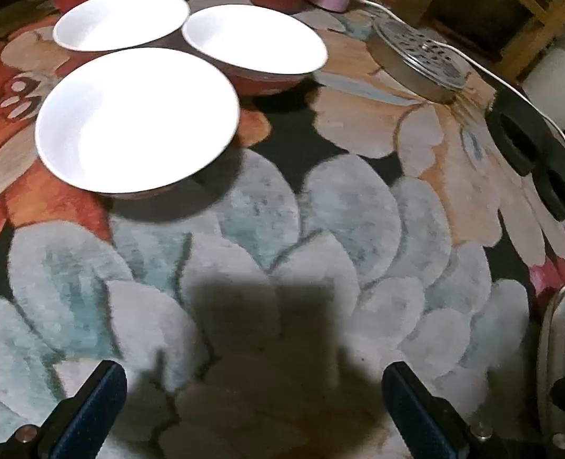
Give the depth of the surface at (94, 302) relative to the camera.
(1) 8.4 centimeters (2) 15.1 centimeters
2
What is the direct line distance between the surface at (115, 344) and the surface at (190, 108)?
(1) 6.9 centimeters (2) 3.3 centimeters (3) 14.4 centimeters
3
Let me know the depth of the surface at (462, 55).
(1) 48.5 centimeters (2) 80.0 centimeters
1
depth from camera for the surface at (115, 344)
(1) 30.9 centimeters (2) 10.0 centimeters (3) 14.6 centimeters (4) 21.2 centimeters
3
